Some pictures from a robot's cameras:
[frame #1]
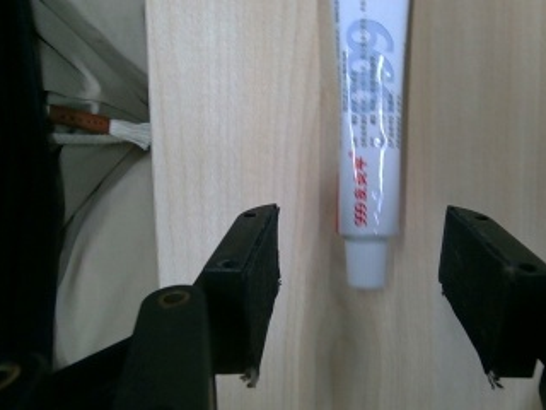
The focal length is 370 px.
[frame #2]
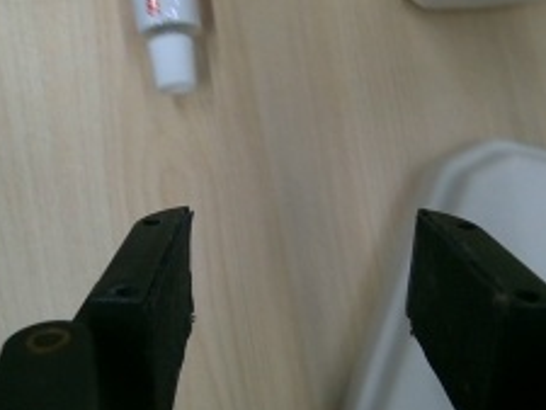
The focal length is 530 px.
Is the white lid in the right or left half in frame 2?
Left.
